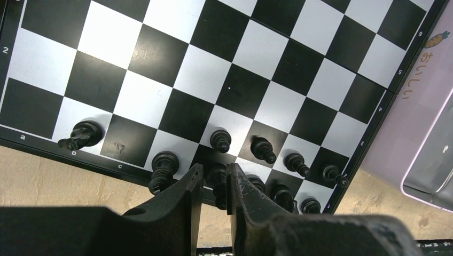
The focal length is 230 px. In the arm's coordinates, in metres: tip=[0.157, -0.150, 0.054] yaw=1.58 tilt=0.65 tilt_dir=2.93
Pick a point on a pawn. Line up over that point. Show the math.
Pawn: pixel (262, 149)
Spot straight below the gripper: (213, 155)
Error right in the image ≈ 0.035 m
Error up in the image ≈ 0.007 m
Image right, in the arm's axes = (cos(yaw), sin(yaw)) = (cos(1.58), sin(1.58)) = (-0.009, 1.000)
Image up, in the arm's axes = (-sin(yaw), cos(yaw)) = (-1.000, -0.009)
Move = error right × image right + error up × image up = 0.035 × (-0.009, 1.000) + 0.007 × (-1.000, -0.009) = (-0.007, 0.035) m
Goal = tip + move = (0.157, -0.150) + (-0.007, 0.035) = (0.150, -0.115) m
Length of the move = √((-0.007)² + 0.035²) = 0.036 m
Lined up before moving (within 0.02 m)? 0.036 ≥ 0.02, so no
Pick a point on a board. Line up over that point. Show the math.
Board: pixel (280, 71)
Spot straight below the gripper: (213, 155)
Error right in the image ≈ 0.050 m
Error up in the image ≈ 0.063 m
Image right, in the arm's axes = (cos(yaw), sin(yaw)) = (cos(1.58), sin(1.58)) = (-0.009, 1.000)
Image up, in the arm's axes = (-sin(yaw), cos(yaw)) = (-1.000, -0.009)
Move = error right × image right + error up × image up = 0.050 × (-0.009, 1.000) + 0.063 × (-1.000, -0.009) = (-0.063, 0.049) m
Goal = tip + move = (0.157, -0.150) + (-0.063, 0.049) = (0.094, -0.101) m
Length of the move = √((-0.063)² + 0.049²) = 0.080 m
Lined up before moving (within 0.02 m)? 0.080 ≥ 0.02, so no
